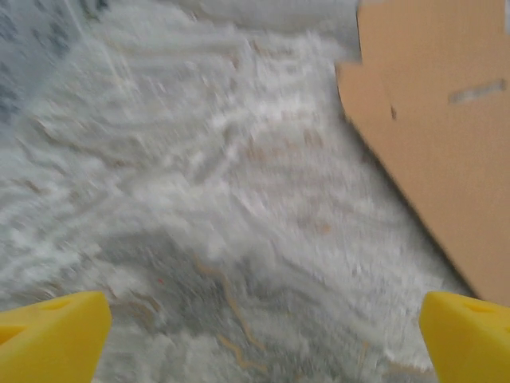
**In the hand cam, gripper up or down to aim squarely at the plain brown cardboard paper box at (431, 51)? Answer in JSON.**
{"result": "up"}

**Figure out whether the plain brown cardboard paper box lies left or right of the hand. Answer in JSON.**
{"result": "right"}

**Please tell me the depth of the plain brown cardboard paper box as seen from the camera. (in cm) Round it. Answer in JSON.**
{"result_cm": 29}

